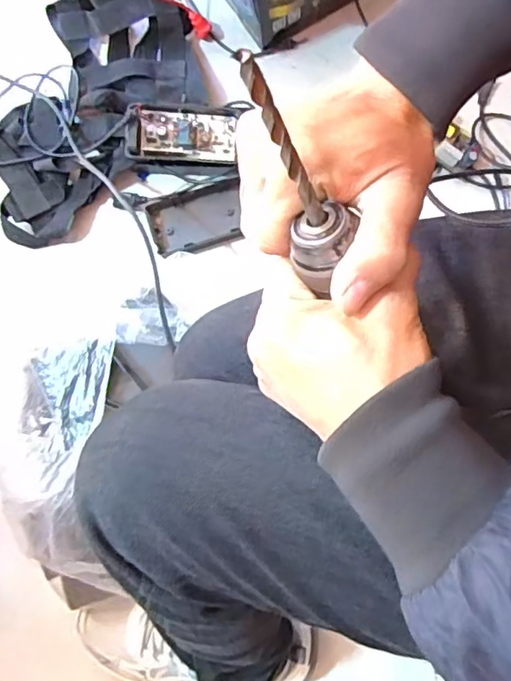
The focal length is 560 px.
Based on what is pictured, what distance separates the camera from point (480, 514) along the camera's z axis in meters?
0.246

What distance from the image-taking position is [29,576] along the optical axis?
32.07 inches

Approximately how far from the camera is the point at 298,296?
0.907 feet

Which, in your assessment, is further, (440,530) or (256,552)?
(256,552)

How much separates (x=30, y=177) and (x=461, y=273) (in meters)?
0.660

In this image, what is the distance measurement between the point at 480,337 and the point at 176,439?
0.206 m

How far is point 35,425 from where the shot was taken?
717 millimetres

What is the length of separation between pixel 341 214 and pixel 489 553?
0.156m

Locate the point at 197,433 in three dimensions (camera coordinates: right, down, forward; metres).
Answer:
(-0.032, 0.052, 0.335)

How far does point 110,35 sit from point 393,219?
77.5 cm

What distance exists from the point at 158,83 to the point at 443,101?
656 millimetres

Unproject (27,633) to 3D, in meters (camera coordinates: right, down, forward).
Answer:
(-0.293, 0.376, 0.805)

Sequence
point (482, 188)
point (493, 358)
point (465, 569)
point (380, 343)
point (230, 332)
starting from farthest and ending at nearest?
1. point (482, 188)
2. point (230, 332)
3. point (493, 358)
4. point (380, 343)
5. point (465, 569)

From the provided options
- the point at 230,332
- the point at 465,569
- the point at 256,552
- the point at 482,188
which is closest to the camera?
the point at 465,569

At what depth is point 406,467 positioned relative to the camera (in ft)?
0.819

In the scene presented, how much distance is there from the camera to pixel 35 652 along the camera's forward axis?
31.55 inches

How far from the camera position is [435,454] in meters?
0.250

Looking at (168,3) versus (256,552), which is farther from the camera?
(168,3)

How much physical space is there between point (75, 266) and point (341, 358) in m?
0.666

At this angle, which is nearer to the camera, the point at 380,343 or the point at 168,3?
the point at 380,343

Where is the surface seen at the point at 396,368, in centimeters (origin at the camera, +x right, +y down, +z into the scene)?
(6.6, 1.3, 25.9)

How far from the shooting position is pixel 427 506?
0.810 ft

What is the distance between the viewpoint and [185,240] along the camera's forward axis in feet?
2.687
